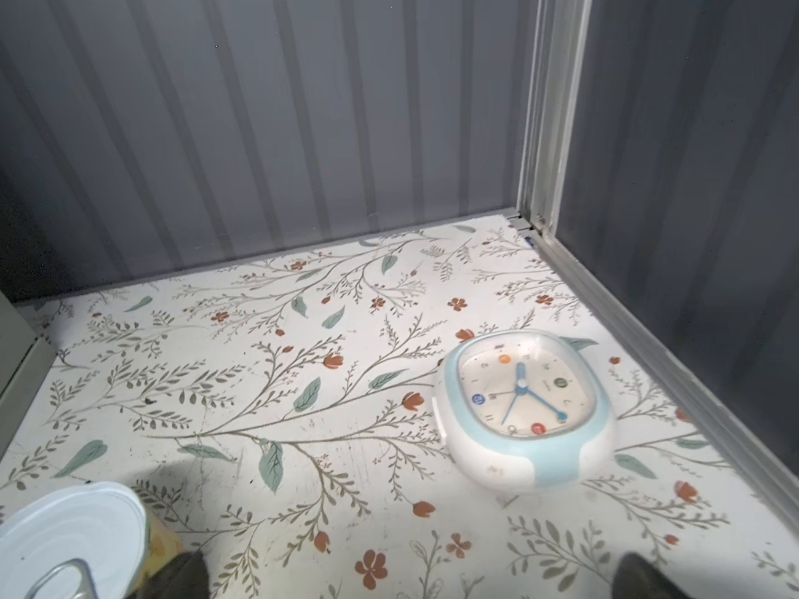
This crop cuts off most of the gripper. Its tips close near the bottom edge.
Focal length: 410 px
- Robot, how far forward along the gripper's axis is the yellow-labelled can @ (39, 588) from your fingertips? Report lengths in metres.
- Roughly 0.040 m ahead of the tips.
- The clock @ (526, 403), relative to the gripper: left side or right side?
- Easy: right.
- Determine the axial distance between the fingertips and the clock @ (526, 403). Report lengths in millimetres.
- 140 mm or so.
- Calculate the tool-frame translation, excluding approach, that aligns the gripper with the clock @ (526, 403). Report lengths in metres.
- Move 0.072 m right and 0.053 m down.
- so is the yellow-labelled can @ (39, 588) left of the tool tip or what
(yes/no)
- yes
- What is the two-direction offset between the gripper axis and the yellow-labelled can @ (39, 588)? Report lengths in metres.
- It's 0.139 m left and 0.063 m down.
